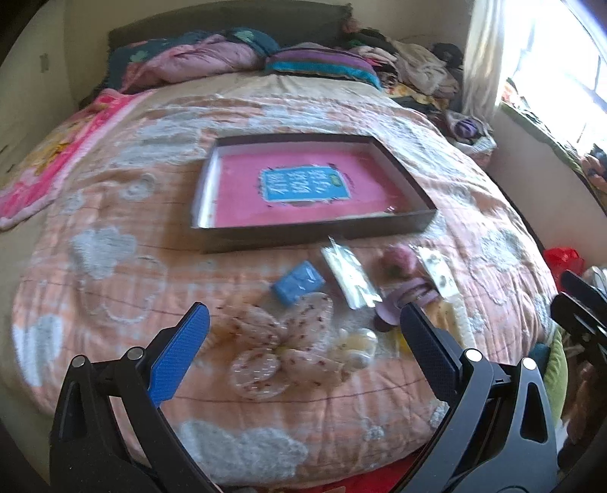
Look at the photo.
Measured along its longest side, the blue block near (x=304, y=280) is about forty-four millimetres.
The blue block near (x=304, y=280) measures twenty-four millimetres across.
The estimated depth of the blue block near (x=304, y=280) from the camera is two hundred thirteen millimetres.
